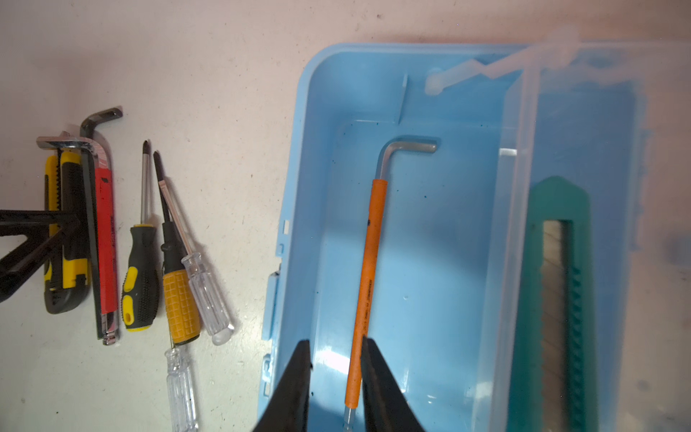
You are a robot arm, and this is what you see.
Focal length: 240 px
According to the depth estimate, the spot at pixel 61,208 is 22.9 centimeters from the camera.
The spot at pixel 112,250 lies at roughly 22.9 centimeters from the camera.
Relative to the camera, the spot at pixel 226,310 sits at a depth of 21.0 centimeters.
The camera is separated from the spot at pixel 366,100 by 16.4 centimeters.
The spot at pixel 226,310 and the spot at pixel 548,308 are 21.5 centimeters apart.
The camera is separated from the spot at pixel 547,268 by 9.5 centimeters.
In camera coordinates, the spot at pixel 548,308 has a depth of 9.4 centimeters.
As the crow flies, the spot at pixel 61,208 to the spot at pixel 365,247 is 28.7 centimeters.
